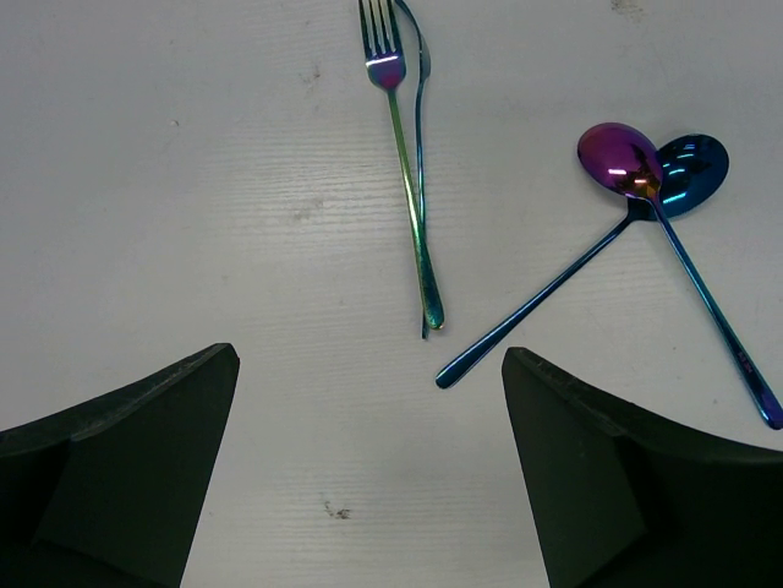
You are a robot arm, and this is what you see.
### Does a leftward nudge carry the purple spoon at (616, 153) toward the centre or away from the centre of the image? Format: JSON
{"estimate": "toward the centre"}

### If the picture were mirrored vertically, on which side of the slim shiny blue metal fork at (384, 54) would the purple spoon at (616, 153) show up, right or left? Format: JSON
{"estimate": "right"}

